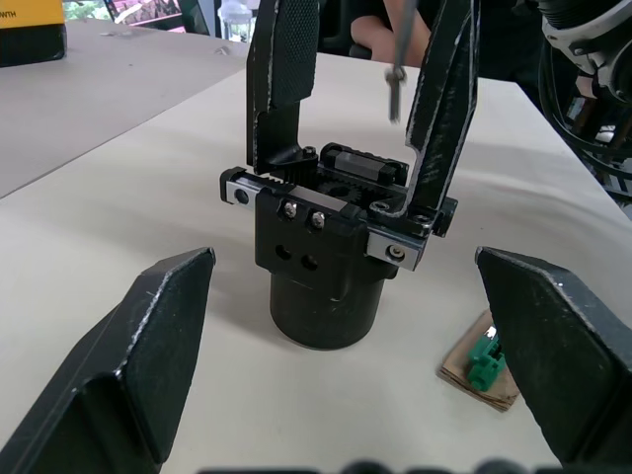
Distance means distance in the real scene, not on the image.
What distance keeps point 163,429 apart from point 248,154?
0.310 feet

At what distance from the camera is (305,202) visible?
11.6cm

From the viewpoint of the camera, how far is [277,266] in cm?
13.0

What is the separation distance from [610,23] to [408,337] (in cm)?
22.4

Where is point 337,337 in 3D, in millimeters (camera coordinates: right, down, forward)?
(9, 39, 151)

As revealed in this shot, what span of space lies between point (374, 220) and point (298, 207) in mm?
24

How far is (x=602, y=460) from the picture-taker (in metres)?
0.06

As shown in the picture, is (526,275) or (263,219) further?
(263,219)

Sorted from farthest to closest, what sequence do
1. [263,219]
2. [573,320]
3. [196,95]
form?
[196,95], [263,219], [573,320]

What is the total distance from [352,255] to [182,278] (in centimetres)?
5.3

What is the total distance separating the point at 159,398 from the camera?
6.7cm

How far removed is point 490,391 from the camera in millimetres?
143

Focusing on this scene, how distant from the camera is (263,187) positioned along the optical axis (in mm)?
130

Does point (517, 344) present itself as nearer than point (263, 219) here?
Yes

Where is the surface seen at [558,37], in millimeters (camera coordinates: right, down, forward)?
(156, -127, 244)

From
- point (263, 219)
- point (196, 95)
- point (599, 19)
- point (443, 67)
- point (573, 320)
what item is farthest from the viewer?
point (196, 95)

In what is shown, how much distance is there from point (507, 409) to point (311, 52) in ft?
0.47

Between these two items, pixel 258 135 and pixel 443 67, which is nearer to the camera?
pixel 443 67

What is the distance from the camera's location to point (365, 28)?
0.86 m

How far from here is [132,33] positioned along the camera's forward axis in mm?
668

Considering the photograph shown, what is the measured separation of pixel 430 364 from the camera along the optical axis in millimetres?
154

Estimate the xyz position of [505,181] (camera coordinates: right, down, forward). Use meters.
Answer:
(0.148, -0.042, 0.299)

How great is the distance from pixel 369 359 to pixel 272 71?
0.11 meters
